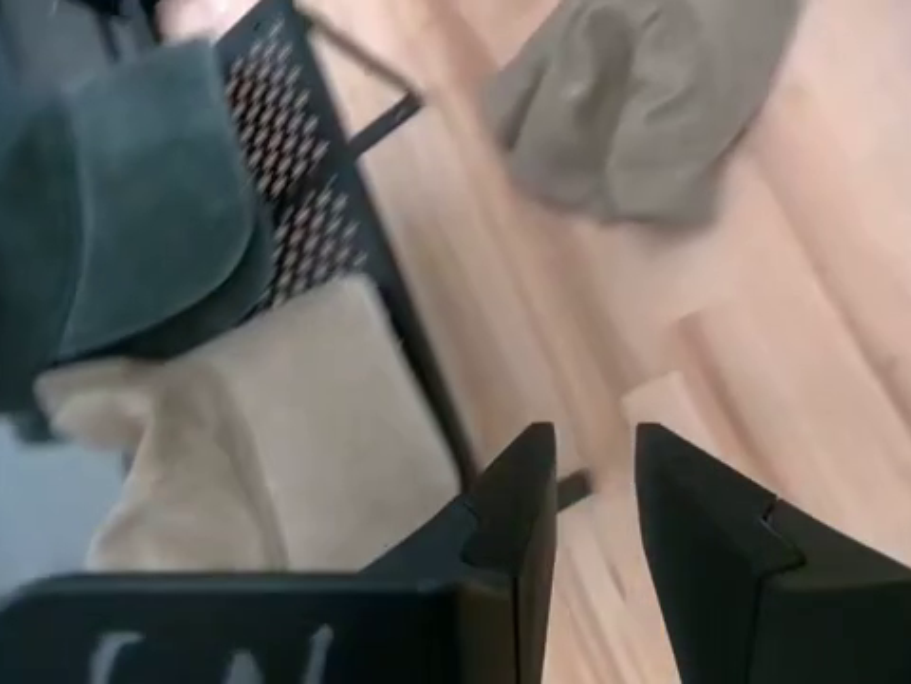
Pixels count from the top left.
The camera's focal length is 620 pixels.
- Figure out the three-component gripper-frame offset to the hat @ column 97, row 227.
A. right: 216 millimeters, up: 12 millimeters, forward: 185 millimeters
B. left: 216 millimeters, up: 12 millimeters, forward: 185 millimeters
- B. left: 216 millimeters, up: 12 millimeters, forward: 185 millimeters
